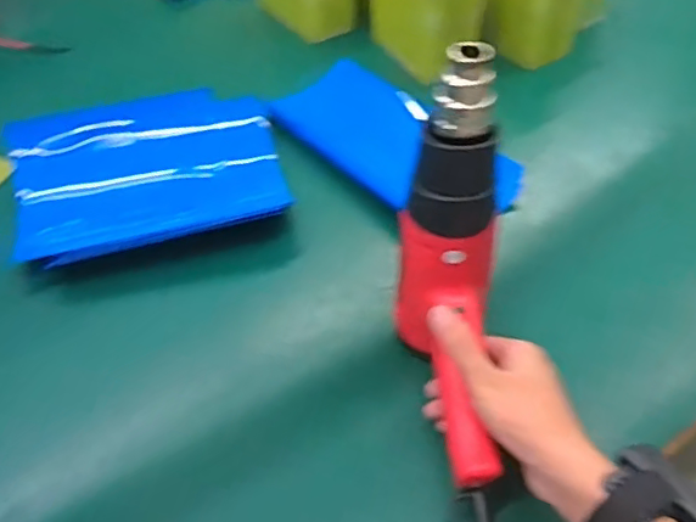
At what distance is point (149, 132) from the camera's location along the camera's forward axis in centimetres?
74.7

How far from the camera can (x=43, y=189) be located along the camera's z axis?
71.0cm

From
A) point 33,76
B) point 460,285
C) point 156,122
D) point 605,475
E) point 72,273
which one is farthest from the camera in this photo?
point 33,76

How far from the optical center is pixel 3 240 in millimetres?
673

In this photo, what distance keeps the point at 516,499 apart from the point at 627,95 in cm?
61.2

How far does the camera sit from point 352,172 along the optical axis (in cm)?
76.3

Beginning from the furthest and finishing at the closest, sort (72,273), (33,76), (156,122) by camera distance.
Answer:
1. (33,76)
2. (156,122)
3. (72,273)

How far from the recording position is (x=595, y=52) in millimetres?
917

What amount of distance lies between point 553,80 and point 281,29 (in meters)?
0.37

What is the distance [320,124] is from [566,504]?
0.49 m

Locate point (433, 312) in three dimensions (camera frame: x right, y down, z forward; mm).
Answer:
(60, 35, 487)

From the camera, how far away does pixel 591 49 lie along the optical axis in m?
0.92

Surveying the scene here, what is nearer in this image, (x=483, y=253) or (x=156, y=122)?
(x=483, y=253)

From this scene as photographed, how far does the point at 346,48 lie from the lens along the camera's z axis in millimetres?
941

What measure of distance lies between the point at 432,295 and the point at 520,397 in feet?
0.32

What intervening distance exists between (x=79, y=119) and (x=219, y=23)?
31.2 cm

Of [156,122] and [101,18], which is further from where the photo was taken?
[101,18]

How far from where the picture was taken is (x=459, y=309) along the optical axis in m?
0.50

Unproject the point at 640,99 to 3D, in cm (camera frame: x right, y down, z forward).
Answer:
(37.6, -20.8, 90.0)

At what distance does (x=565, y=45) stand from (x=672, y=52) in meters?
0.17

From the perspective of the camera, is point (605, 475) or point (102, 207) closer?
point (605, 475)

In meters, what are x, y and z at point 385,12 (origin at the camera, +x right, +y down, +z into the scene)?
(0.046, -0.307, 0.867)

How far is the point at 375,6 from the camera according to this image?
89.0 cm
